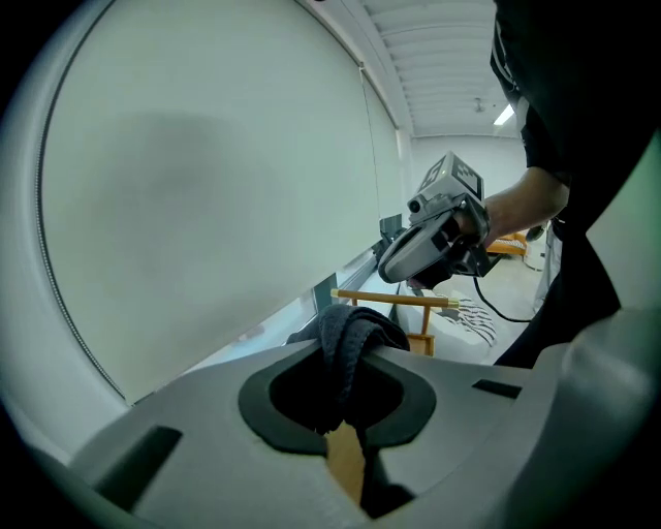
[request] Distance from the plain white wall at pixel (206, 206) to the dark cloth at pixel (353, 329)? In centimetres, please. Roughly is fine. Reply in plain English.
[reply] That's roughly 42 centimeters.
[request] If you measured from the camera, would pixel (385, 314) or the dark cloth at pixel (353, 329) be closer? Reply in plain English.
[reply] Should be the dark cloth at pixel (353, 329).
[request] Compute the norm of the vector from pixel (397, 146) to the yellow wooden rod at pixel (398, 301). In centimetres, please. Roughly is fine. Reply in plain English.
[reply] About 303 centimeters apart.
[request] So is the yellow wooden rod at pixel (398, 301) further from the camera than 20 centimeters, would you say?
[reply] Yes.
